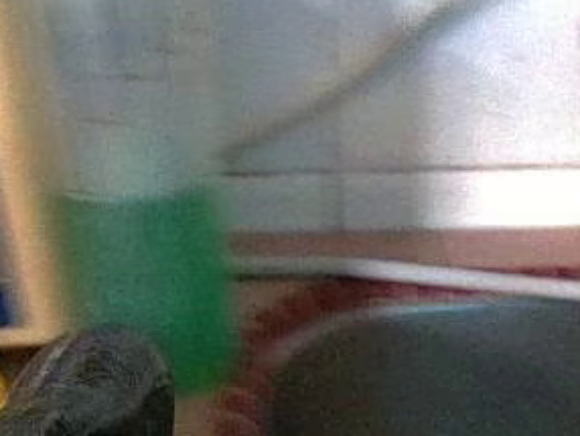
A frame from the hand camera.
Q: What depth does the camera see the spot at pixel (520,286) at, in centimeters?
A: Roughly 41.9 cm.
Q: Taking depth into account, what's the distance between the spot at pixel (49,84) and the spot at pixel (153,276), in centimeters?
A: Roughly 7.5 cm in a straight line.
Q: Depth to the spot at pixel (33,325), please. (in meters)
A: Somewhere near 0.329 m.
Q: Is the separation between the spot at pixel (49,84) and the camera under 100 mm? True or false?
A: False
